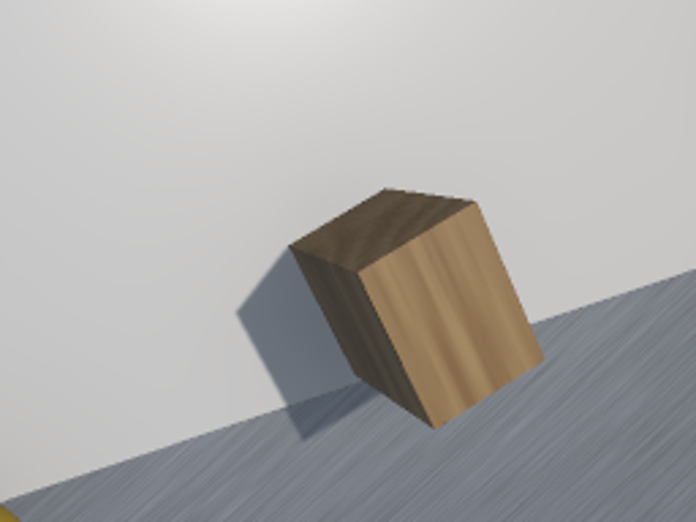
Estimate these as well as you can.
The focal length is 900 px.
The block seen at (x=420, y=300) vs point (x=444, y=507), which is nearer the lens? The block seen at (x=420, y=300).
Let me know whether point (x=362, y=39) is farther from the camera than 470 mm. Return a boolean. False
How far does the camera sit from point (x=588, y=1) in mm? Approximately 234 mm.
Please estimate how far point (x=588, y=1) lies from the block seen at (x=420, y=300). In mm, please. Approximately 100 mm.
